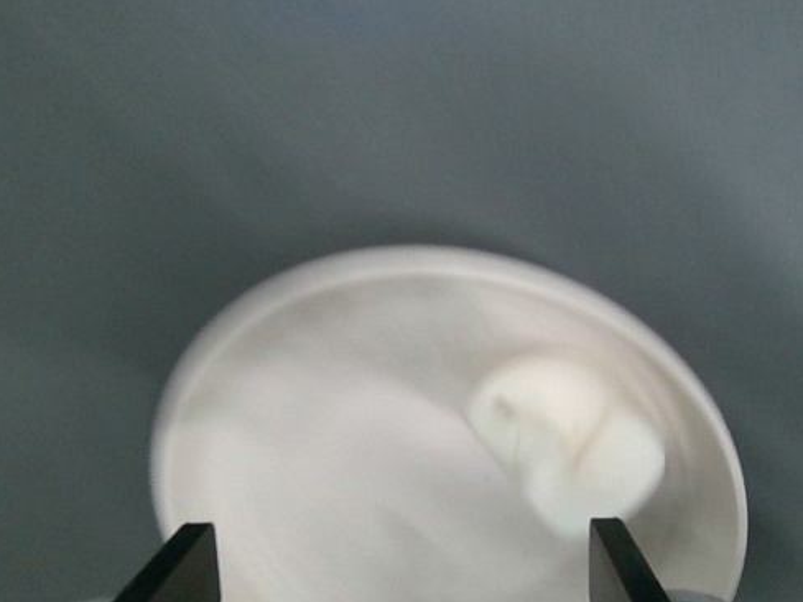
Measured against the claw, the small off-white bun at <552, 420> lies right.
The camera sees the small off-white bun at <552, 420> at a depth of 22.0cm.
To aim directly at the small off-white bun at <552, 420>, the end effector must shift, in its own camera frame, up.
